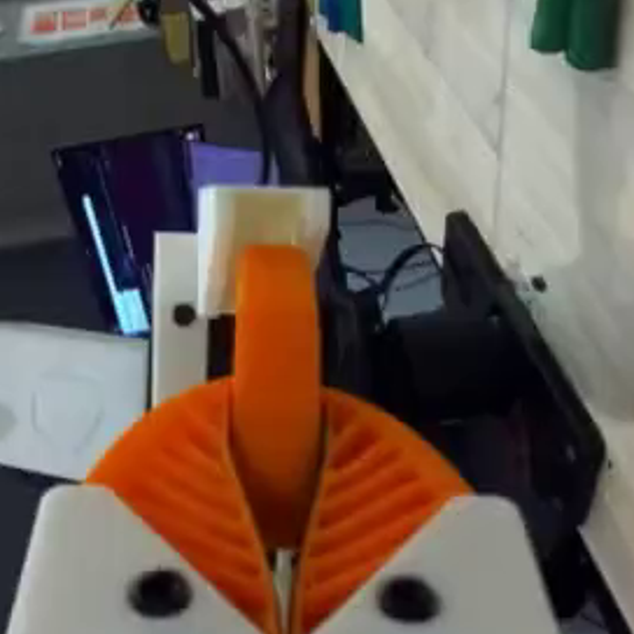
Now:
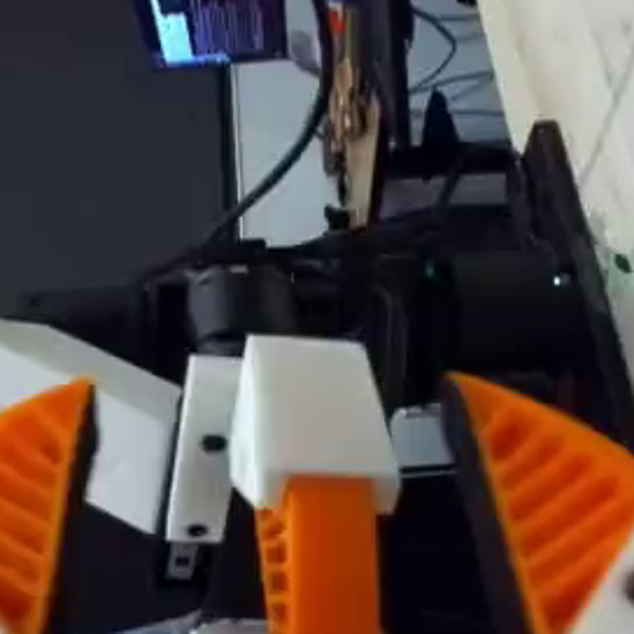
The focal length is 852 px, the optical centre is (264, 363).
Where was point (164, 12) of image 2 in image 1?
[119, 287]
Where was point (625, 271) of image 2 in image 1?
[543, 289]
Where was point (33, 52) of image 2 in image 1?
out of view
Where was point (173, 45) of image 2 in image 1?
[129, 318]
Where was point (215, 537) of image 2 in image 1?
hidden
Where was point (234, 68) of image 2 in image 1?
hidden
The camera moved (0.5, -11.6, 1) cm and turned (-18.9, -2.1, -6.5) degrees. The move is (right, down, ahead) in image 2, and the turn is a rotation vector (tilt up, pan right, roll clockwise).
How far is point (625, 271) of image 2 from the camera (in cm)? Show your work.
In image 1: (543, 289)
Lens distortion: small
Corrected for the turn = (543, 289) rotated by (18.9, 2.1, 6.5) degrees = (627, 22)
Parallax in y = 22 - 271 = -249 px
Pixels from centre = 22 - 363 = -341 px
Depth = (focal length × move down - pixels from centre × move ahead) / parallax = (852 × (-11.6) - (-341) × 1) / (-249) = (-9883.2 - (-341)) / (-249) = -9542.2 / (-249) = 38.3 cm
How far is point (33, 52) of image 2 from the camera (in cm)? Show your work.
In image 1: out of view, so can't triangulate
Estimated depth ≈ 353.3 cm
